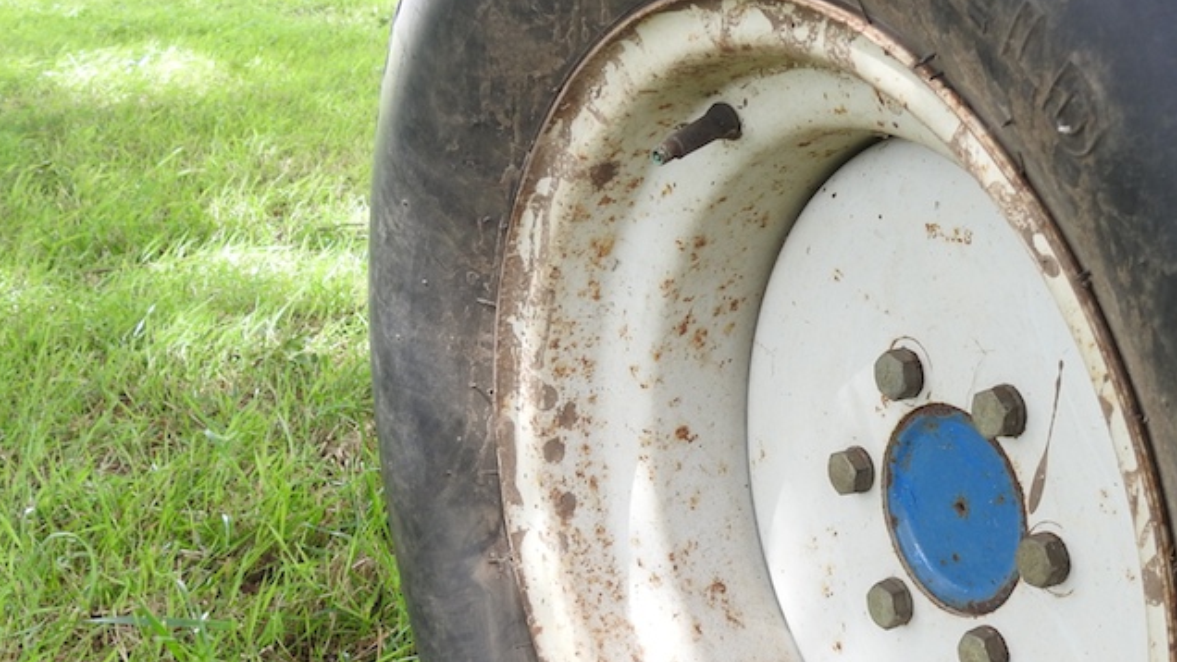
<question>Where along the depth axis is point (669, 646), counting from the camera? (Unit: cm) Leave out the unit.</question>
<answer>129.6</answer>
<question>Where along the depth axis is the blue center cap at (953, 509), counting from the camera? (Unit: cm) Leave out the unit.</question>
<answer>117.4</answer>
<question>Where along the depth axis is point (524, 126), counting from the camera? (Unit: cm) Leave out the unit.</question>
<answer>118.1</answer>
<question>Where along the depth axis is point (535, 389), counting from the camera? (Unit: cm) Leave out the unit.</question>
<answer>125.0</answer>
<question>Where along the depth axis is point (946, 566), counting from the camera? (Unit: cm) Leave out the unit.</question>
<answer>119.1</answer>
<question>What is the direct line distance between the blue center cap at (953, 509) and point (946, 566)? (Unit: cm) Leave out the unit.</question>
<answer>3.2</answer>
